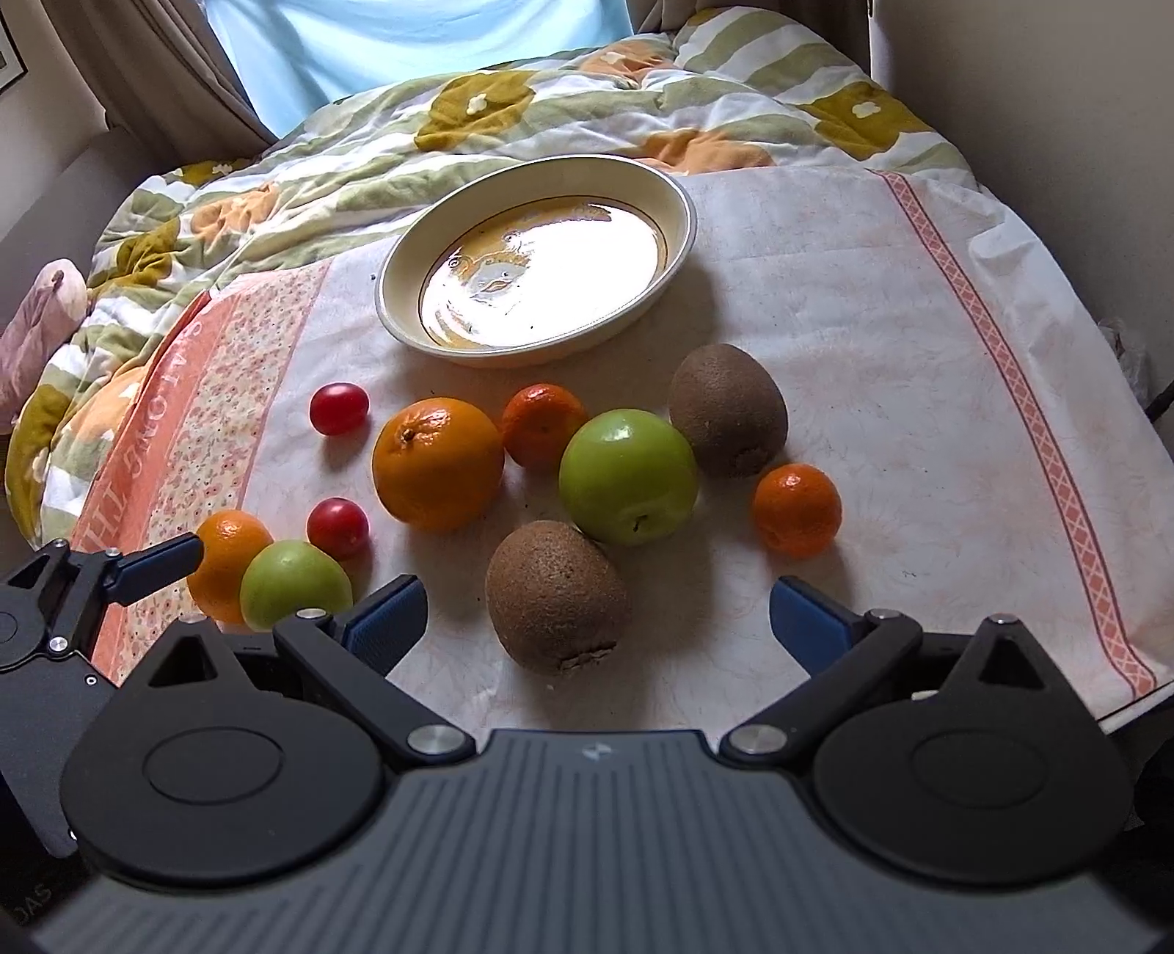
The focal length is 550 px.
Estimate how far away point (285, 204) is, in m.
0.900
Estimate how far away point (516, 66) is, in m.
1.056
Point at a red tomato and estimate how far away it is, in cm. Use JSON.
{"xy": [340, 405], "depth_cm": 28.8}
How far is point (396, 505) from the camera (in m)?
0.228
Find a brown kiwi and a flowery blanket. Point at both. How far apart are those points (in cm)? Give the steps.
Brown kiwi: at (556, 601), depth ≈ 18.2 cm
Flowery blanket: at (743, 87), depth ≈ 73.5 cm
Offset across the image ≈ 70.1 cm
Depth offset = 73.5 - 18.2 = 55.3 cm
Straight-line distance = sqrt(offset across the image^2 + depth offset^2) = sqrt(70.1^2 + 55.3^2) = 89.3 cm
